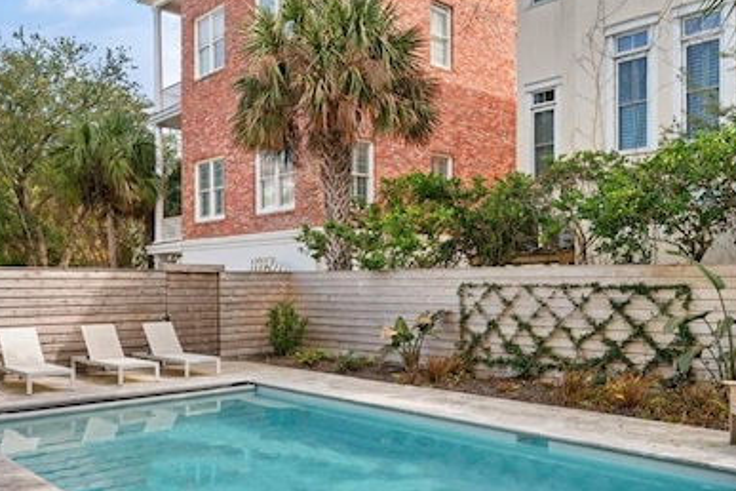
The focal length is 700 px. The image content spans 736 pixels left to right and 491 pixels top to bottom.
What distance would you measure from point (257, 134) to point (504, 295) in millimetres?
5718

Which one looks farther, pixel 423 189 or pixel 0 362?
pixel 423 189

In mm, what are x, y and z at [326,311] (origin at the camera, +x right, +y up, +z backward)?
(-825, -1301, -13747)

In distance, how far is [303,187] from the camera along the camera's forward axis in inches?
655

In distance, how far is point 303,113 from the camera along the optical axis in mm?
13363

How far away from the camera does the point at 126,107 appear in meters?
29.8

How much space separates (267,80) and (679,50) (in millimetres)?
7257

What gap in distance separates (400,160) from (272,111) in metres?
5.00

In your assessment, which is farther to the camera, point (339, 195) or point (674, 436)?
point (339, 195)

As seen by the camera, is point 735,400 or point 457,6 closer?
point 735,400

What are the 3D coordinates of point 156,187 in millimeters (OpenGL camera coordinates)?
(-6726, 1836, -22358)

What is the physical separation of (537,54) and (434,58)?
5086 mm

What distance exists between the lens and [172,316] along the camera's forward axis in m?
13.3

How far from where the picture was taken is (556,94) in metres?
13.6

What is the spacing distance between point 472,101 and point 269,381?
11.2 m

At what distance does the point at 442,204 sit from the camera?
13.1 m

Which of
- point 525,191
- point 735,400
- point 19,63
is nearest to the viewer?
point 735,400

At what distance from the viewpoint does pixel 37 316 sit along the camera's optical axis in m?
11.6

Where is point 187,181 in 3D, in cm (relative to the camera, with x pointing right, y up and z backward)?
(-527, 185, -2046)

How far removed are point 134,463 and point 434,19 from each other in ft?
49.3

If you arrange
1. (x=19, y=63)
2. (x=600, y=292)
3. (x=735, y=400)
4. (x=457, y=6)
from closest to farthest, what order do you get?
(x=735, y=400) < (x=600, y=292) < (x=457, y=6) < (x=19, y=63)

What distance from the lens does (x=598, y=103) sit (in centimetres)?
1283

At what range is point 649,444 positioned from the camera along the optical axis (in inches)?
268
